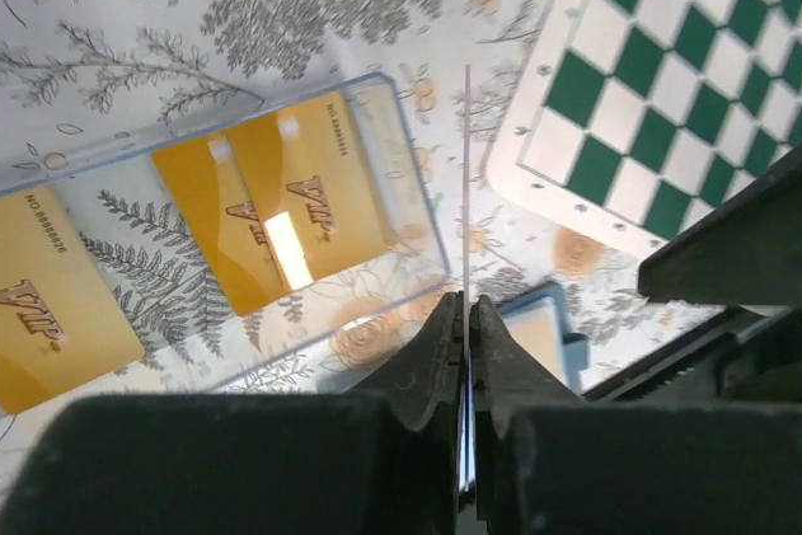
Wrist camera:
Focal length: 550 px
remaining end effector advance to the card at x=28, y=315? Around 1.3 in to go.
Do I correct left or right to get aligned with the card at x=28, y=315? Left.
